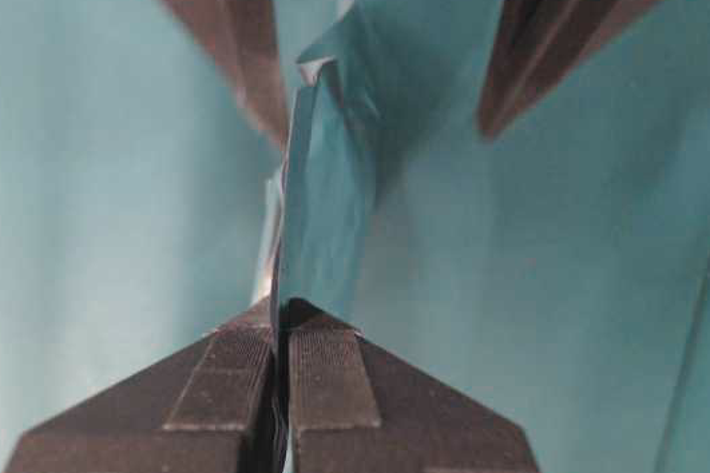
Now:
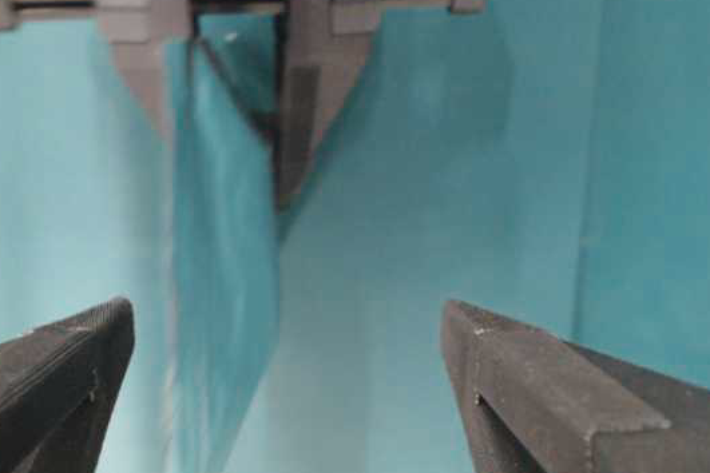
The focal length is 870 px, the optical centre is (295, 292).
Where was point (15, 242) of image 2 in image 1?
[51, 224]
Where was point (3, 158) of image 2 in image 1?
[42, 127]
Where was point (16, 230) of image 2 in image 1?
[53, 211]
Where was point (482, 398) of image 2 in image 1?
on the gripper
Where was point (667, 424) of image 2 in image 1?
on the gripper
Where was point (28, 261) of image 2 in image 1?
[65, 246]
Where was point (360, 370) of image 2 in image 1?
hidden
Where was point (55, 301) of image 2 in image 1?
[92, 293]
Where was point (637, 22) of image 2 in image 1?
out of view
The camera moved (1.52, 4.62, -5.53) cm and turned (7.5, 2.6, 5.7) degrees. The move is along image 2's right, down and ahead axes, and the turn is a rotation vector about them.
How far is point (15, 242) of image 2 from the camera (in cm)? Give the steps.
In image 1: (51, 224)
Lens distortion: small
Without the rotation = (51, 224) rotated by (-7.5, -2.6, -5.7) degrees = (8, 365)
Shift in y = 365 - 242 = 123 px
Pixels from centre = 365 - 292 = 73 px
Depth = (focal length * move down - pixels from centre * move ahead) / shift = (870 * 4.62 - 73 * (-5.53)) / 123 = (4019.4 - (-403.69)) / 123 = 4423.09 / 123 = 36.0 cm
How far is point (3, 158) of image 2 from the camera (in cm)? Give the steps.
In image 1: (42, 127)
Lens distortion: small
Without the rotation = (42, 127) rotated by (-7.5, -2.6, -5.7) degrees = (-7, 269)
Shift in y = 269 - 158 = 111 px
Pixels from centre = 269 - 292 = -23 px
Depth = (focal length * move down - pixels from centre * move ahead) / shift = (870 * 4.62 - (-23) * (-5.53)) / 111 = (4019.4 - 127.19) / 111 = 3892.21 / 111 = 35.1 cm
